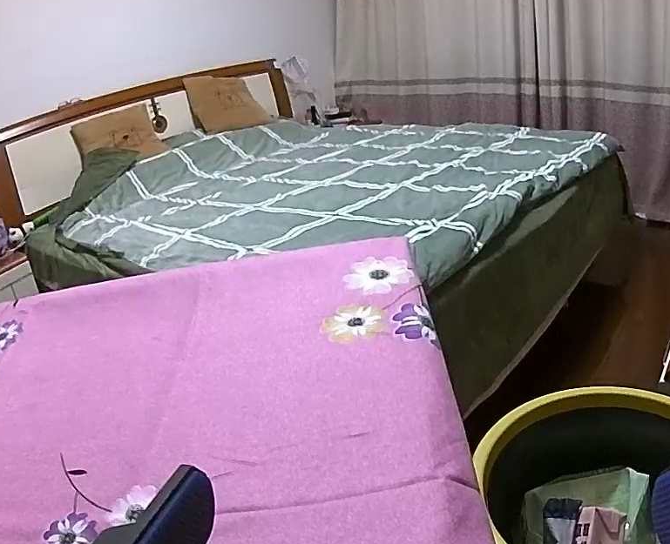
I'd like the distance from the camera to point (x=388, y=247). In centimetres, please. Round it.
64 centimetres.
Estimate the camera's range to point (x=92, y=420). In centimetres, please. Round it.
44 centimetres.
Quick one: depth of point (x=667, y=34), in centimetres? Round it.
226 centimetres.
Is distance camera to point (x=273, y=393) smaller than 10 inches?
No.
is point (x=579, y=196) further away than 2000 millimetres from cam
No.
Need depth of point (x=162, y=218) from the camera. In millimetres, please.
1768 millimetres.
